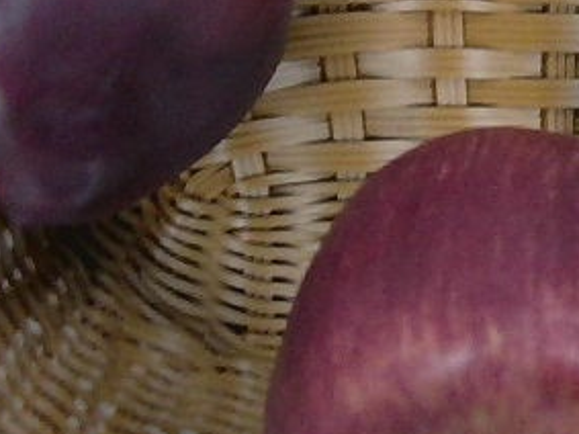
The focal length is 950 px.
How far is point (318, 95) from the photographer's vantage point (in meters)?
0.266

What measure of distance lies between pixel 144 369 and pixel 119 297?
0.072 feet

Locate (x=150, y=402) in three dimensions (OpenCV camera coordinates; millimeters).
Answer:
(-36, 49, 264)

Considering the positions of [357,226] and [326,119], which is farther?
[326,119]

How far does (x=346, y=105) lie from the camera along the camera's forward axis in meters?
0.266

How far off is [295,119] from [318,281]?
0.122 metres

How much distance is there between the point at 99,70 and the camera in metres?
0.195

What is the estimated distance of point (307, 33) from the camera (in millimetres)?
263

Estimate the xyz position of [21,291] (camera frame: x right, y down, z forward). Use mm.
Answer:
(-67, 19, 255)

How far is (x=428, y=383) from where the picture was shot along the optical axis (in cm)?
12.4

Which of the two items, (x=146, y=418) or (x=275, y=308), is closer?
(x=146, y=418)

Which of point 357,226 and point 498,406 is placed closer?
point 498,406

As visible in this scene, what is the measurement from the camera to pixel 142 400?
0.263 m

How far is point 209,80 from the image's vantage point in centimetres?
20.9

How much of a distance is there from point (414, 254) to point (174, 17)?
8.4 centimetres

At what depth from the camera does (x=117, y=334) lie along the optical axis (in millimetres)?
273

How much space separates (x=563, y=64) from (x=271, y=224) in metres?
0.096

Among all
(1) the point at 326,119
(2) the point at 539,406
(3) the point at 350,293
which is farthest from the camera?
(1) the point at 326,119

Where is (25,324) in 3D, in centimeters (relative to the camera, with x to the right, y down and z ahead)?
(-6.5, 2.7, 25.3)

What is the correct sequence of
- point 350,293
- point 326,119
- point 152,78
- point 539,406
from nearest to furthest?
point 539,406
point 350,293
point 152,78
point 326,119

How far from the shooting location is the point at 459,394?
0.123 m

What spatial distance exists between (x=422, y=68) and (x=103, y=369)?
118mm
